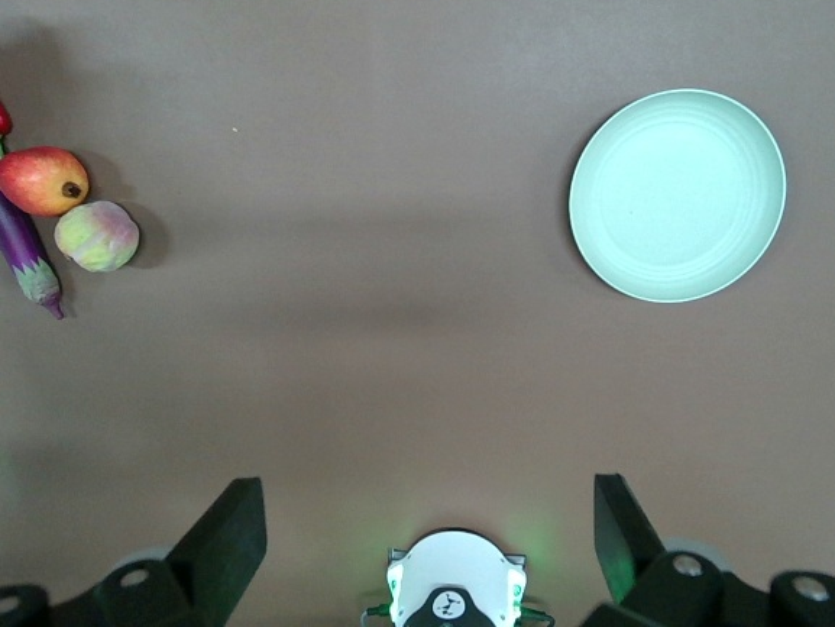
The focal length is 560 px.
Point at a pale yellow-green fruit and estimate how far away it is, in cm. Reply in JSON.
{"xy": [97, 235], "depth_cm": 60.0}
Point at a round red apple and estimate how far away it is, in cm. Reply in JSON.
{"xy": [44, 178], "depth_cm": 59.4}
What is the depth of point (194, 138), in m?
0.621
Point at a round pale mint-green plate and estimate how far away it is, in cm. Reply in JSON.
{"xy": [676, 193], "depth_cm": 60.1}
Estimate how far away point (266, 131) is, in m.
0.613
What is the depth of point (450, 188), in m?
0.619
